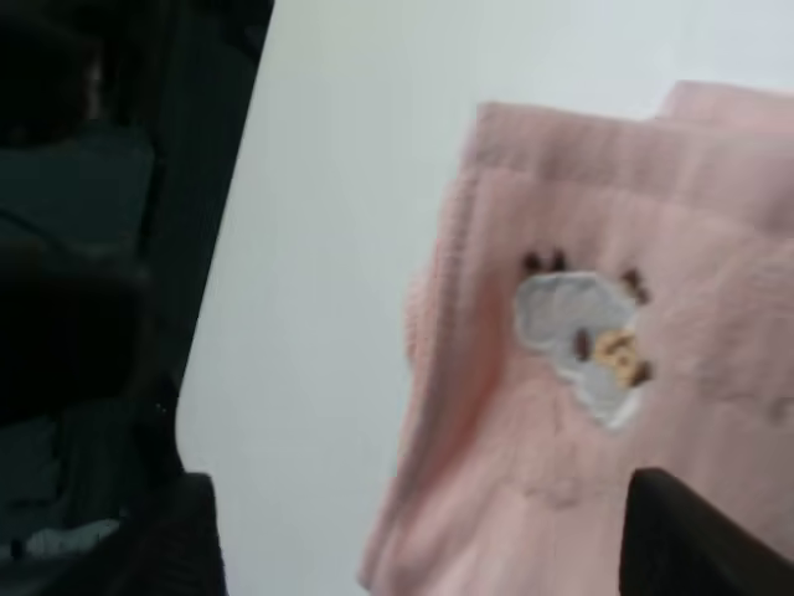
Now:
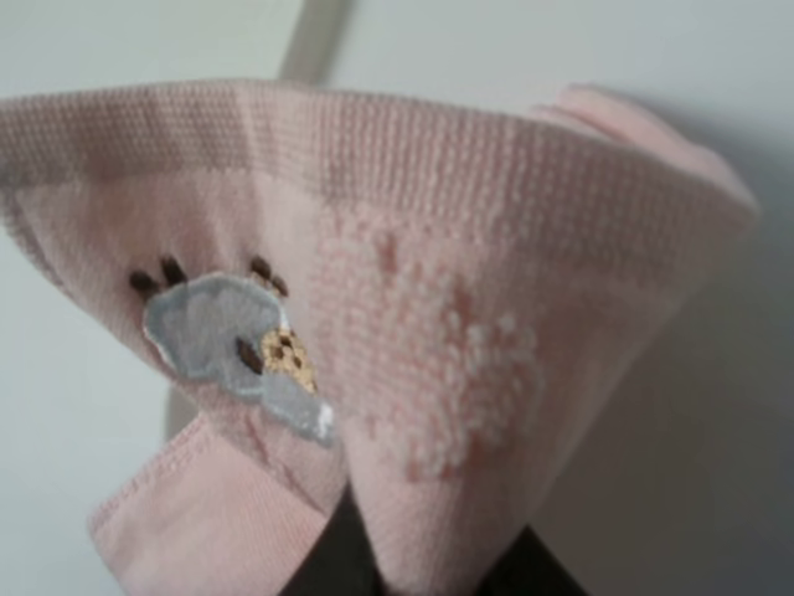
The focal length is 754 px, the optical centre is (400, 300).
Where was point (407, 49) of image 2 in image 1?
out of view
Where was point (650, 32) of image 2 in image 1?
out of view
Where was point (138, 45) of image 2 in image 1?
out of view
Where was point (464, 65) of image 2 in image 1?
out of view
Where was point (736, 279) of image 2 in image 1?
out of view
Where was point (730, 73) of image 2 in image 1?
out of view
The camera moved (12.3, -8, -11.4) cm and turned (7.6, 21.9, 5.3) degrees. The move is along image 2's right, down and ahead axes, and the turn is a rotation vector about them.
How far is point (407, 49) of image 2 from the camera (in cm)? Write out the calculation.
In image 1: out of view, so can't triangulate
Depth ≈ 21.7 cm
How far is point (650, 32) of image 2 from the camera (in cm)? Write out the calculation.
In image 1: out of view, so can't triangulate
Depth ≈ 17.0 cm
